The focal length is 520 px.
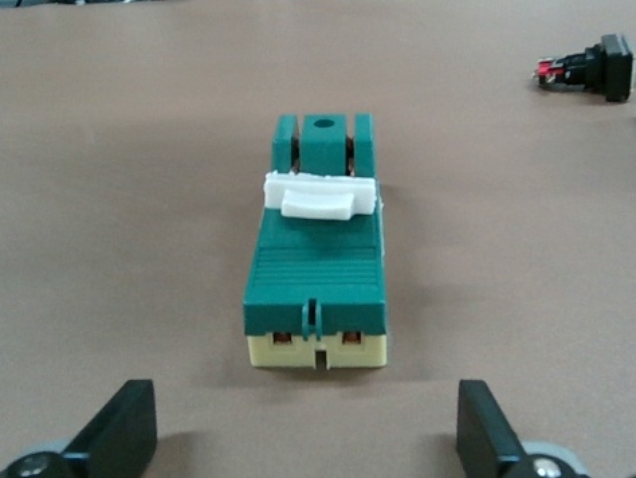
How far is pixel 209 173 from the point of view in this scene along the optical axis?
11.15 inches

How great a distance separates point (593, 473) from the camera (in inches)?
5.35

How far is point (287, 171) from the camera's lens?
20.4 centimetres

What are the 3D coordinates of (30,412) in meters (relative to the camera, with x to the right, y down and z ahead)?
(-0.088, 0.053, 0.163)

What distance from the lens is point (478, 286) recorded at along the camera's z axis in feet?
0.65

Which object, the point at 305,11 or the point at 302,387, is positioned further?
the point at 305,11

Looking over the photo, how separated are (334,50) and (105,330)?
0.35 meters

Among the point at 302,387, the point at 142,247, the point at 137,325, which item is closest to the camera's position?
the point at 302,387

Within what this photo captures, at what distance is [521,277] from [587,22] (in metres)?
0.43

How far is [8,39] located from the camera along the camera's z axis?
0.55 metres

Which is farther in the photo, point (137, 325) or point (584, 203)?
point (584, 203)

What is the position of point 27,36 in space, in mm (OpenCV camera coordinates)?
(-313, -218, 559)

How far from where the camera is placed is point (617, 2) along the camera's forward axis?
22.54 inches

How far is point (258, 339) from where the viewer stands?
6.38 inches

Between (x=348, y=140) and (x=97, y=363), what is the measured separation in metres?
0.12

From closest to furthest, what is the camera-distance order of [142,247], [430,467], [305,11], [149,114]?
[430,467] → [142,247] → [149,114] → [305,11]

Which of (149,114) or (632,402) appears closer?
(632,402)

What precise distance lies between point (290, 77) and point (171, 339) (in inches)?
10.94

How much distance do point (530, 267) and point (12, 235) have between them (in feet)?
0.75

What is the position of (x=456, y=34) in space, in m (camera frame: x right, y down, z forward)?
(0.135, -0.199, 0.490)

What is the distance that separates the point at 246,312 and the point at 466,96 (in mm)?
266

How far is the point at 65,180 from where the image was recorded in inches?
11.26

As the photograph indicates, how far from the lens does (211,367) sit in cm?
17.3
